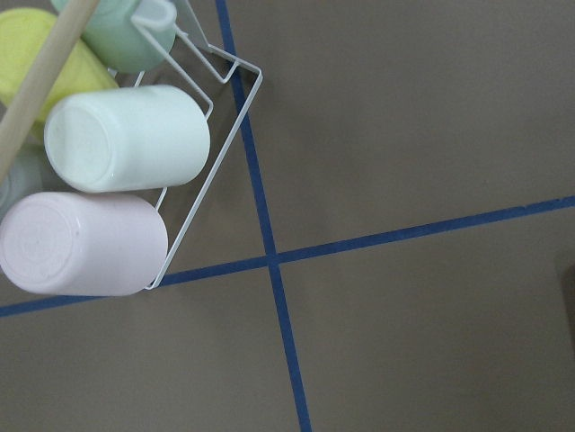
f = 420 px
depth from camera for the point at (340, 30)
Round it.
about 39 centimeters
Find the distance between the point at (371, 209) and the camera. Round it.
about 39 centimeters
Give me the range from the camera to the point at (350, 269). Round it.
about 38 centimeters
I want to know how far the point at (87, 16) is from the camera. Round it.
about 23 centimeters
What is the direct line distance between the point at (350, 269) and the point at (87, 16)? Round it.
about 28 centimeters
